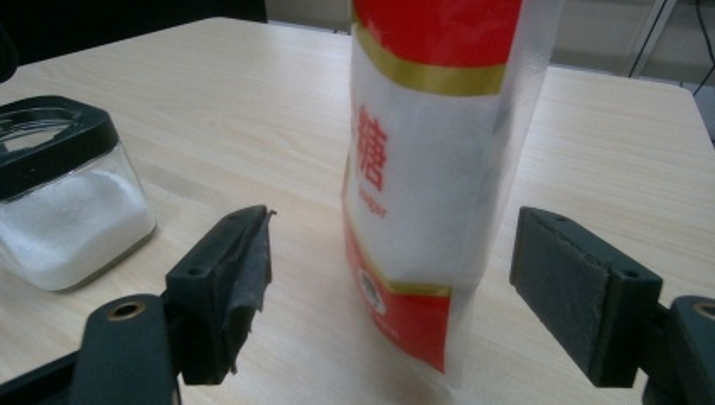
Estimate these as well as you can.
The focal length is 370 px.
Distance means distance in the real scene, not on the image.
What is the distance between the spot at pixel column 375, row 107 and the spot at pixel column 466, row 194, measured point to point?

Approximately 3.5 centimeters.

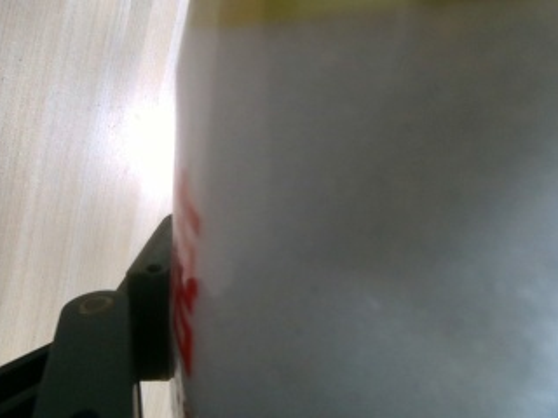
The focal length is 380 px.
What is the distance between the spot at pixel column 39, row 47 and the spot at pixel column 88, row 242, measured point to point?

Approximately 10.1 centimeters.

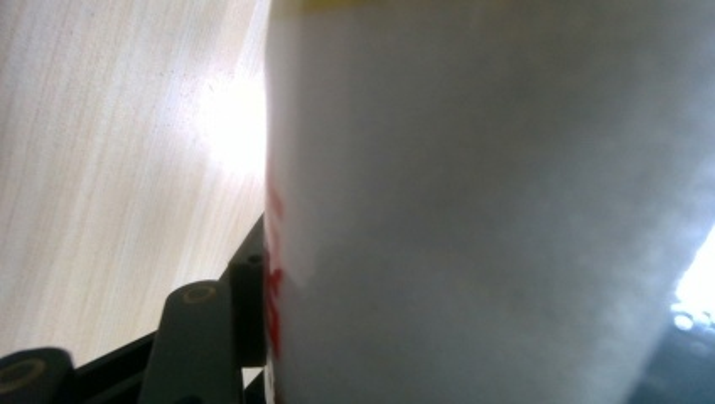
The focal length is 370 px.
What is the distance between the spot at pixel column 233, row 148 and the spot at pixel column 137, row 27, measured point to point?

Approximately 11.7 centimeters.

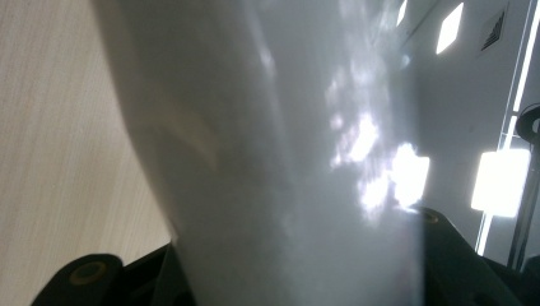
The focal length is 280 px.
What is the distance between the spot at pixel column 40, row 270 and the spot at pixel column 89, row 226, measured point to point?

Approximately 4.5 centimeters.

